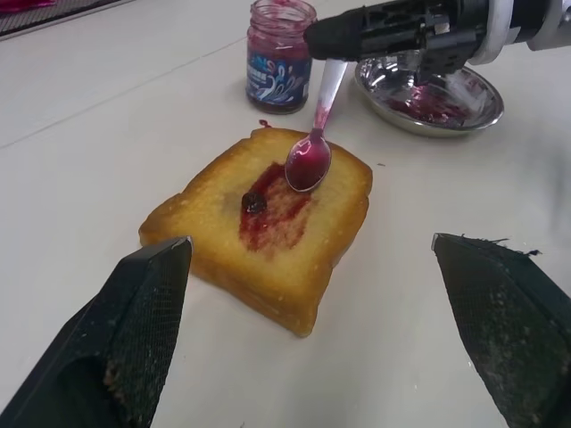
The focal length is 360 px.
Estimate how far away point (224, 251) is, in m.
0.193
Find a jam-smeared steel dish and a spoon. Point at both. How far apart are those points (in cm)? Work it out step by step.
Jam-smeared steel dish: at (429, 94), depth ~ 35.3 cm
Spoon: at (313, 152), depth ~ 21.3 cm
Difference across the image ~ 15.5 cm
Depth difference = 35.3 - 21.3 = 14.0 cm
Total distance = sqrt(difference across the image**2 + depth difference**2) = sqrt(15.5**2 + 14.0**2) = 20.9 cm
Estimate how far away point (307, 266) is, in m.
0.190
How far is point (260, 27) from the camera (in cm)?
26.7
